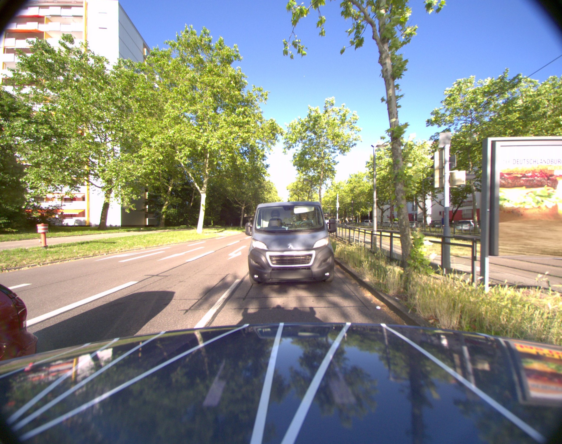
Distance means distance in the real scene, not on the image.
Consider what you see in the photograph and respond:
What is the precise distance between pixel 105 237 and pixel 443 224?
20.9 metres

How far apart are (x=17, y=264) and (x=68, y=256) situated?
170cm

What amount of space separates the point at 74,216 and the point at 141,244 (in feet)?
115

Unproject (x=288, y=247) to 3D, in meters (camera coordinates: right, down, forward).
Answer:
(0.14, 0.50, 4.31)

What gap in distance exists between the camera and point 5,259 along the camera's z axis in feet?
26.4

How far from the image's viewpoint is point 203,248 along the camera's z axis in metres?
13.6

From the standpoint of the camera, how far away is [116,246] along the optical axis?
12433 mm

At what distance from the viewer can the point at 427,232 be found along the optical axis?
1988 centimetres

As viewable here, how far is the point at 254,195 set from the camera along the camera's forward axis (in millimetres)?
43985

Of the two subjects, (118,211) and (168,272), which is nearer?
(168,272)

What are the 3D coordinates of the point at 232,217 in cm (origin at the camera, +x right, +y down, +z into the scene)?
(-1416, -184, 5652)

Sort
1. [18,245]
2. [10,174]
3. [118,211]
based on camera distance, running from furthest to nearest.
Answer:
[118,211] → [10,174] → [18,245]

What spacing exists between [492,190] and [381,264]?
3639mm

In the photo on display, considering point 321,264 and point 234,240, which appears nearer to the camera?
point 321,264

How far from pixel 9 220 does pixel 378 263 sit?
23787mm

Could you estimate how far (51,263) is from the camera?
842 centimetres

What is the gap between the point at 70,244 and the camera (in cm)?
1169

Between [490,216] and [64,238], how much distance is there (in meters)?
23.2

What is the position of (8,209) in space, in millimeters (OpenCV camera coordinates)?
(-18762, -1026, 13545)

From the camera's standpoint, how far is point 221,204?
53.9 metres

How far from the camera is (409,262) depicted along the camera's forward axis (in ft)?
13.5

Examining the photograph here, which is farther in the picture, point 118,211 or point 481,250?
point 118,211

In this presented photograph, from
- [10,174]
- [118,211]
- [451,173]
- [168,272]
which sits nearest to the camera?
[451,173]
